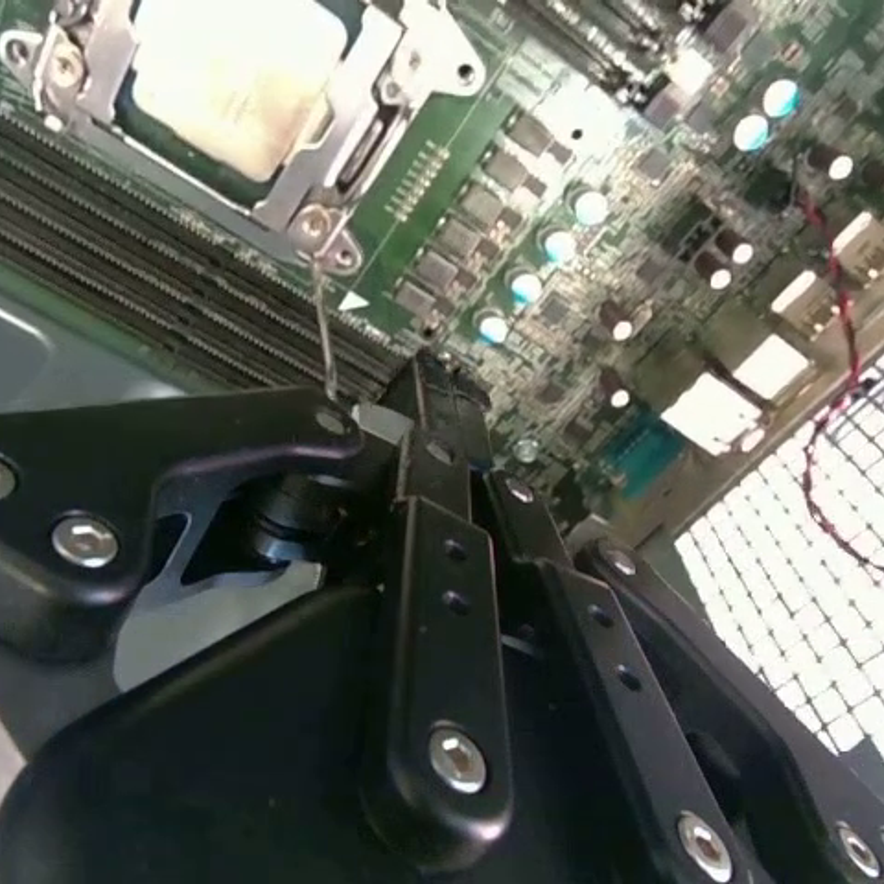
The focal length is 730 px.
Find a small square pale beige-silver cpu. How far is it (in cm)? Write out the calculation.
Pixel: (231, 83)
Edge pixels: (129, 92), (326, 92)
Apparent span = 326 - 129 = 197 px
Physical span ~ 4.7 cm
Depth = focal length * physical span / apparent span = 730 * 4.7 / 197 = 17.4 cm
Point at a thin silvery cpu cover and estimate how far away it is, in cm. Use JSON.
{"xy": [168, 166], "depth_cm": 18.7}
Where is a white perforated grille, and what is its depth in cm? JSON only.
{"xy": [848, 535], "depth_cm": 16.1}
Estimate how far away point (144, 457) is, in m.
0.08
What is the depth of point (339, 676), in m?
0.07
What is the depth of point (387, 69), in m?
0.17
